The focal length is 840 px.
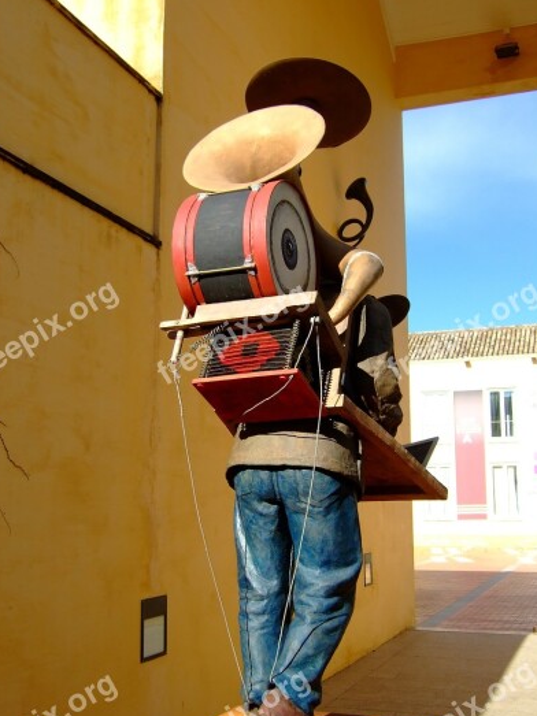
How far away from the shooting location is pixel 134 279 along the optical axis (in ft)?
14.2

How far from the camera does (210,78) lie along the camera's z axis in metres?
5.35

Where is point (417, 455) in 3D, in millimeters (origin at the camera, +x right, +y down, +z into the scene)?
(580, 380, 3269)

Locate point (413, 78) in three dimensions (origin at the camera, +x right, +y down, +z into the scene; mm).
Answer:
(1730, -3343, 10139)

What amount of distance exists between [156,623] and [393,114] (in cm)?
763

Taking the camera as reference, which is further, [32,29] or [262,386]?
[32,29]

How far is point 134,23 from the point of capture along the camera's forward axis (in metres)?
4.86

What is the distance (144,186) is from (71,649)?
2.36 metres

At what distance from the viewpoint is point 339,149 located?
7.70 meters

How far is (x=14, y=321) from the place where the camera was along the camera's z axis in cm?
348

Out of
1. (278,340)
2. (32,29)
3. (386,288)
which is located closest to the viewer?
(278,340)

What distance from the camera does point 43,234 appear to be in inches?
145

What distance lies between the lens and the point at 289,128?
8.63 feet

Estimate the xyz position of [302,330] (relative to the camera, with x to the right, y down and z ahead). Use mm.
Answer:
(95, -78, 2391)

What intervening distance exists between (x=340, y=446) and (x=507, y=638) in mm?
6838

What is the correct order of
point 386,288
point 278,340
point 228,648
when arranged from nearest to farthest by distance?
point 278,340 → point 228,648 → point 386,288

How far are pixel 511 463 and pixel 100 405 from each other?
23.5 metres

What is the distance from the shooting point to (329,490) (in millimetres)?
2606

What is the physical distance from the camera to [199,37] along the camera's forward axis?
5221mm

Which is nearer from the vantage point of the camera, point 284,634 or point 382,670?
point 284,634

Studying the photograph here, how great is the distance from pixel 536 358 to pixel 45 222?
23.6m

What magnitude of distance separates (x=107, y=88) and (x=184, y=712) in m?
3.27

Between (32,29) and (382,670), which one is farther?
(382,670)
